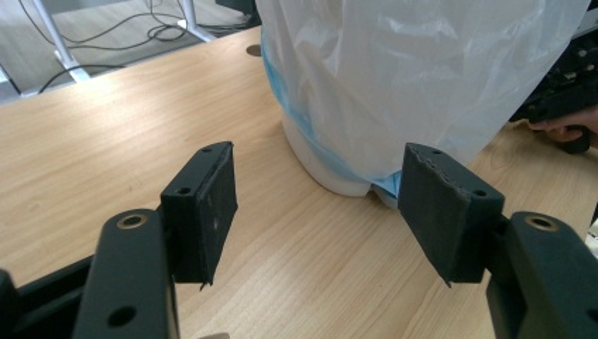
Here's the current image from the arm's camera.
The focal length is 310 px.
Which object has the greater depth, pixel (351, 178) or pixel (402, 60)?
I think pixel (351, 178).
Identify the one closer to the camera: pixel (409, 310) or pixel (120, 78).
pixel (409, 310)
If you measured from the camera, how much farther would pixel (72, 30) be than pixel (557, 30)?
171.5 cm, approximately.
